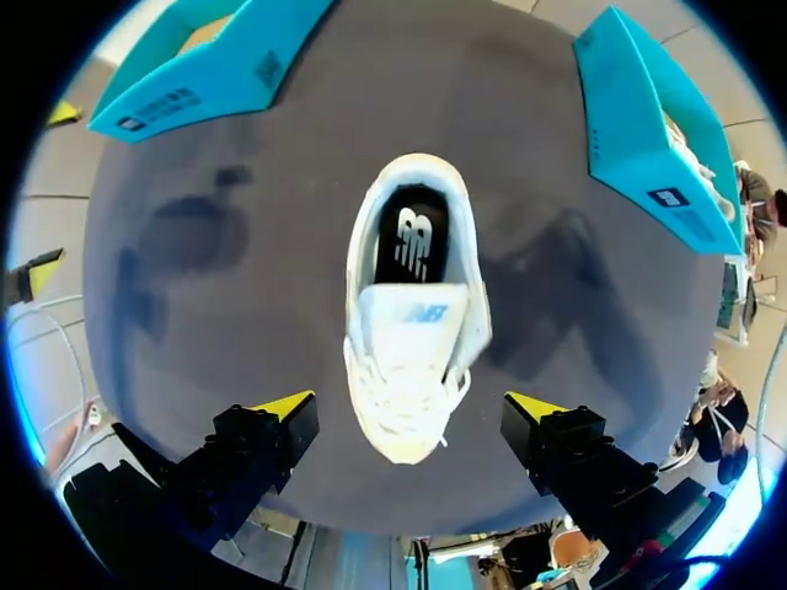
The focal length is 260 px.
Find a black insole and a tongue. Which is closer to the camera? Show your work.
Black insole: pixel (413, 218), depth ≈ 20.4 cm
Tongue: pixel (413, 320), depth ≈ 15.5 cm
Depths: 15.5 < 20.4
Closer: tongue
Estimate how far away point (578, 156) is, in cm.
24.2
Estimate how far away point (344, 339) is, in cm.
26.4
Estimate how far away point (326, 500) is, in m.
0.31
